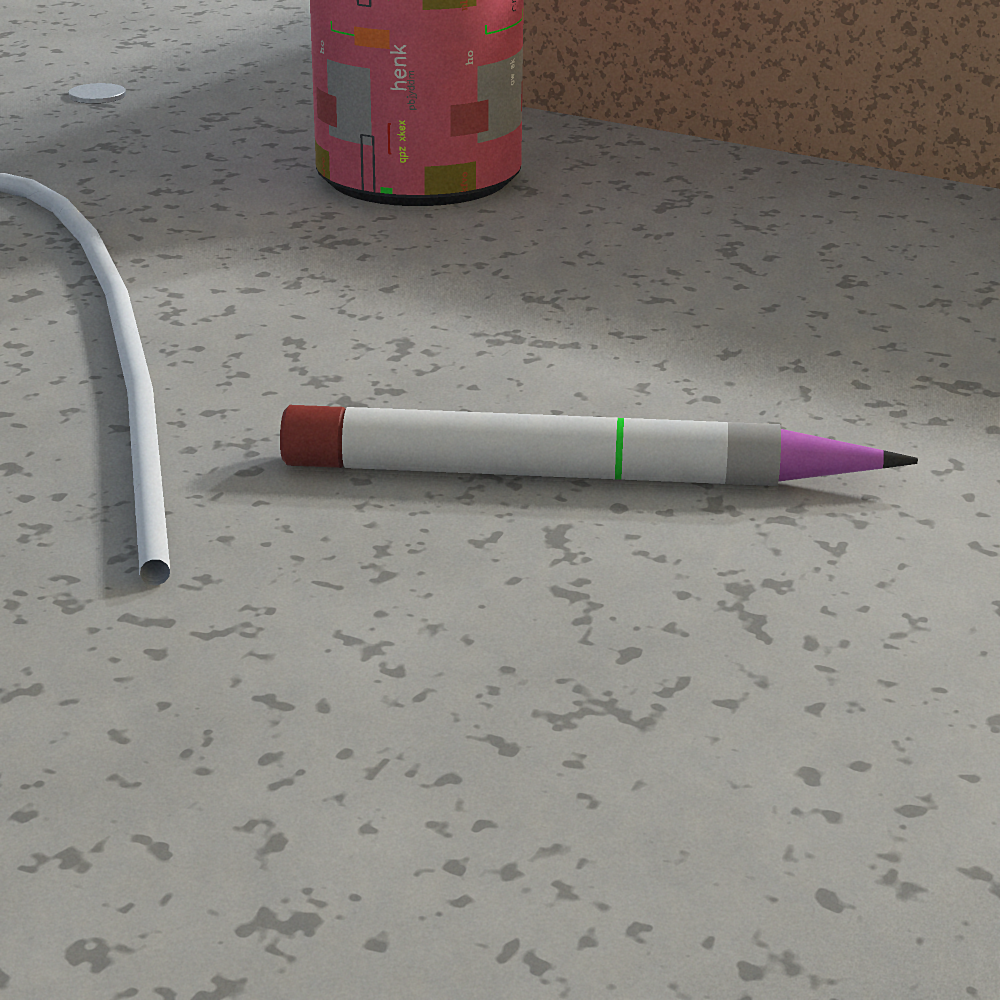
- the marker at (566, 446) range from camera (cm): 43
- distance from camera to point (410, 502) (cm): 43
- the marker at (566, 446) ↔ the coin at (97, 93) distance (cm): 35
- point (994, 71) vs point (277, 462) depth delta (cm): 17
